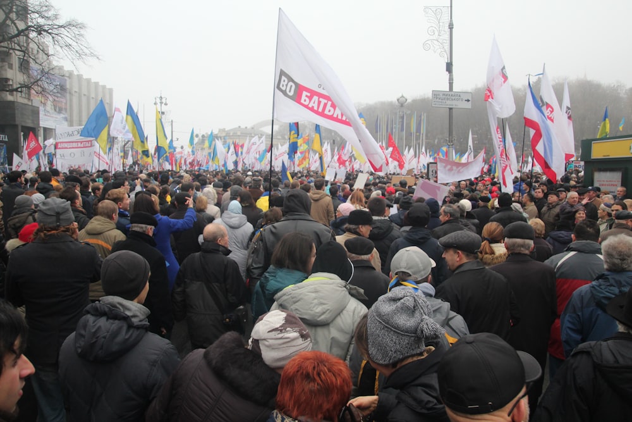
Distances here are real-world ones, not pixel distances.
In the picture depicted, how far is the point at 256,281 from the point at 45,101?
54.5 metres

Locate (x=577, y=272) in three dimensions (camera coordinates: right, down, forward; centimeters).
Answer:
(234, 55, 394)

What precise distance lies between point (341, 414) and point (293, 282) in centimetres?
153

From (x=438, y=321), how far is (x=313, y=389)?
122cm

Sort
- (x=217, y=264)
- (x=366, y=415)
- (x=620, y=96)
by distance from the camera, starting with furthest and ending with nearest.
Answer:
(x=620, y=96) → (x=217, y=264) → (x=366, y=415)

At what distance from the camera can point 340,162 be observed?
19141 millimetres

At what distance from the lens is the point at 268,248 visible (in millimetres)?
4336

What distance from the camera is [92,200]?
784 centimetres

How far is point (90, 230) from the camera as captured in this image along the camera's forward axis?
14.6 ft

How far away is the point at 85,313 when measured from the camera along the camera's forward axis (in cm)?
264

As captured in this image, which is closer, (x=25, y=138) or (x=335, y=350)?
(x=335, y=350)

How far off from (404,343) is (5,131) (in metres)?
41.0

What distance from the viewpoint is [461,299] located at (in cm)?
344

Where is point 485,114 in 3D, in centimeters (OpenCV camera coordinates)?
(3043, -1741, 7906)

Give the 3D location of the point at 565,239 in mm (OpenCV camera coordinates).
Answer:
(3315, 377, 5824)

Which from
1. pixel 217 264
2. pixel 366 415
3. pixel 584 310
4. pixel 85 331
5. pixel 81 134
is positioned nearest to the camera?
pixel 366 415

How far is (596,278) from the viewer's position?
10.4 ft

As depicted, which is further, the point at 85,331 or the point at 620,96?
the point at 620,96

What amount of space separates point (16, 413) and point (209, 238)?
2.63 meters

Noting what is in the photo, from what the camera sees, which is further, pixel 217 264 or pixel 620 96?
pixel 620 96

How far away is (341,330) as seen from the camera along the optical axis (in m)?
2.64

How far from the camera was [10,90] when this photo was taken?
2416 cm

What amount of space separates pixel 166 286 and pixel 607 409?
349cm
